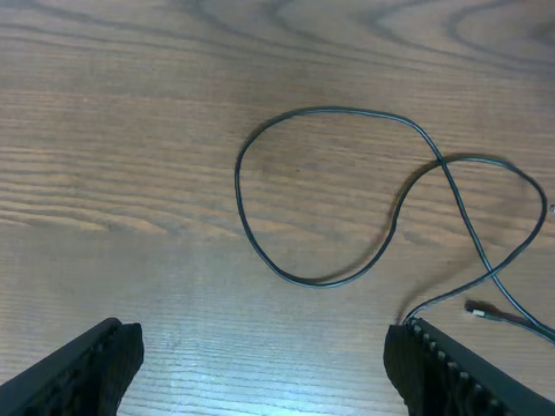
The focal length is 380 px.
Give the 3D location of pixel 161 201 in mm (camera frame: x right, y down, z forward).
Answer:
(-118, -6, 377)

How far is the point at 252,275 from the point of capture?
14.74 inches

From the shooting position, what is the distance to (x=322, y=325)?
0.373 metres

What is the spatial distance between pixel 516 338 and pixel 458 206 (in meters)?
0.144

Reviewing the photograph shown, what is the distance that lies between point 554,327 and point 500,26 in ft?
1.095

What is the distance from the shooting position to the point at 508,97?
42.0 cm

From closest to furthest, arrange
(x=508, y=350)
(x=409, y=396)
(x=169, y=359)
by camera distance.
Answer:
(x=409, y=396) < (x=169, y=359) < (x=508, y=350)

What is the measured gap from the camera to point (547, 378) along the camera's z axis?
382mm

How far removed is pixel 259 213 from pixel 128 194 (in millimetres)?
134

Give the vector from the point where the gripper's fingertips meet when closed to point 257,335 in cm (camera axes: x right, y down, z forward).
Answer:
(-1.6, 9.1, 27.2)

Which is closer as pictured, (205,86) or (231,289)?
(231,289)

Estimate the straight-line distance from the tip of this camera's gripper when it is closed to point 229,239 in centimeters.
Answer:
28.6

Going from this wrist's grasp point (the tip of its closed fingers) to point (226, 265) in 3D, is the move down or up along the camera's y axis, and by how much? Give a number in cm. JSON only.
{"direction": "down", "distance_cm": 2.3}

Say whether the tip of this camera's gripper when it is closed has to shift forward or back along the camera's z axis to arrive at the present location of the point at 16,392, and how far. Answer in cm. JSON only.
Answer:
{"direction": "back", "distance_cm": 3.7}

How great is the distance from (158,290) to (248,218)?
11.3 cm

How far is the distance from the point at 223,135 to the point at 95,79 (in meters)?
0.150

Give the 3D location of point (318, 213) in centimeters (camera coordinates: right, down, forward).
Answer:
(4.2, 0.5, 38.8)

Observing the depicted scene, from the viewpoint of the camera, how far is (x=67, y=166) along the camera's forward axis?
0.375 metres

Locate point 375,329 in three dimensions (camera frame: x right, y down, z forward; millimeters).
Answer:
(97, 121, 376)

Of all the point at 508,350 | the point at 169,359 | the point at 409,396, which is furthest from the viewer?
the point at 508,350

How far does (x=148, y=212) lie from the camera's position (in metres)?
0.375

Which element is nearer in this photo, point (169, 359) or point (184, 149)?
point (169, 359)

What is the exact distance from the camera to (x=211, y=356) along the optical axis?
0.362m

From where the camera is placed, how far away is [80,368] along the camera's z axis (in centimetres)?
7.2

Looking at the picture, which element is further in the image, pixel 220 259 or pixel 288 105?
pixel 288 105

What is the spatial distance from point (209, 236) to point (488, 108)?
0.332m

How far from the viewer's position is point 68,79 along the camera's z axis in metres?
0.387
